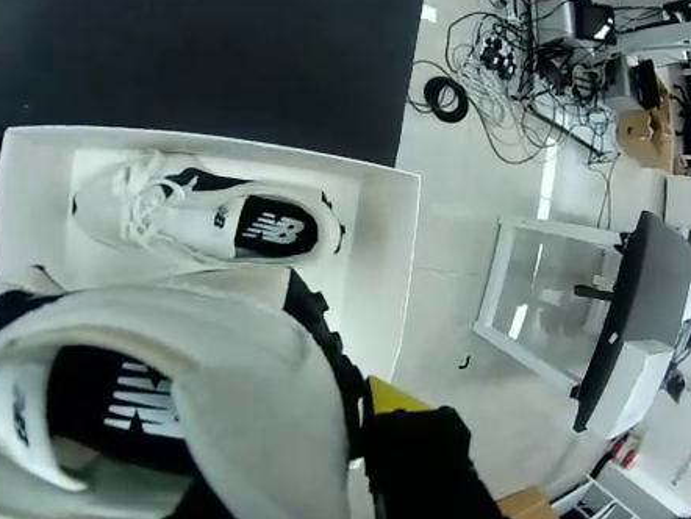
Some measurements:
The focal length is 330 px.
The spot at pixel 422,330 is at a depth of 139 cm.
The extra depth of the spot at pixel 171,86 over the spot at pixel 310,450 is 24 cm.
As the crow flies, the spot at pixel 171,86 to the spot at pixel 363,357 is 38 cm.
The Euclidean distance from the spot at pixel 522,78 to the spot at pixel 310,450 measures 171 cm.
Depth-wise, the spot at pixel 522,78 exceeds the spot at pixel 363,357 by 90 cm.
